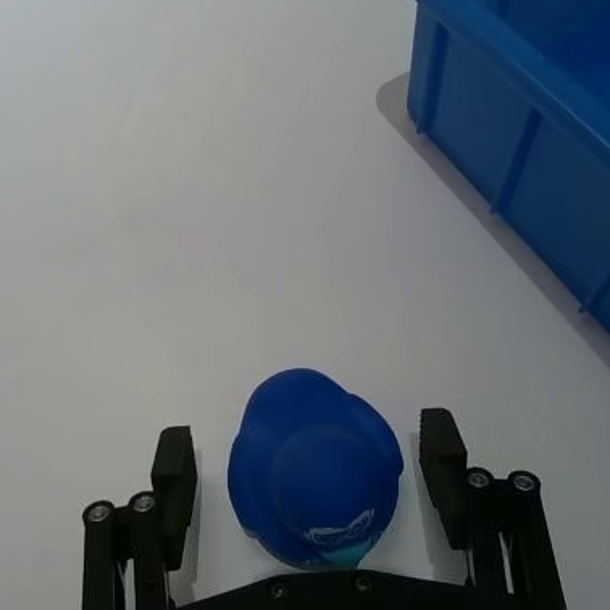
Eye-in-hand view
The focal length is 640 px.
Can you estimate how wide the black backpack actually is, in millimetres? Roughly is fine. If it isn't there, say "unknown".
unknown
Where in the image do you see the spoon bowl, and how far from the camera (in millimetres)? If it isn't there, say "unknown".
unknown
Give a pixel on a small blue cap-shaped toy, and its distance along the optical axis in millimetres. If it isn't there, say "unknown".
312,463, 150 mm
